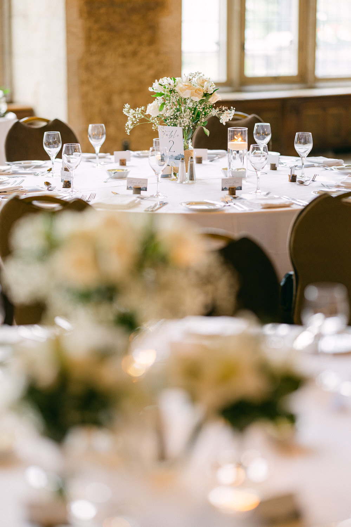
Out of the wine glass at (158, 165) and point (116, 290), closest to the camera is point (116, 290).
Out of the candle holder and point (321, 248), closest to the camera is point (321, 248).
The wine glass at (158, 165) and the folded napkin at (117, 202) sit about 0.7 feet from each other.
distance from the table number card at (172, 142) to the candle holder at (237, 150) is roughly 0.8 feet
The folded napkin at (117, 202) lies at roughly 10.5 feet from the camera.
